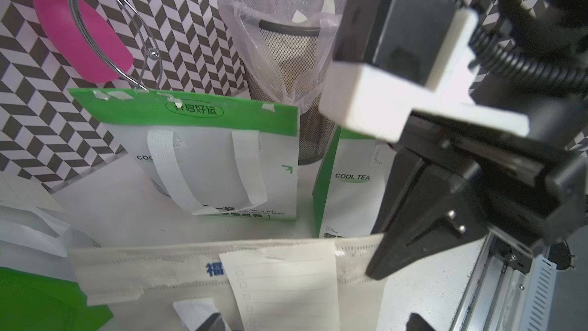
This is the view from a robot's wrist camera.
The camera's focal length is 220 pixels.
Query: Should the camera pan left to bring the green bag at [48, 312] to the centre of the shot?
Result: Yes.
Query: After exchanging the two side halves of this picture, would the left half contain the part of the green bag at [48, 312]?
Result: No.
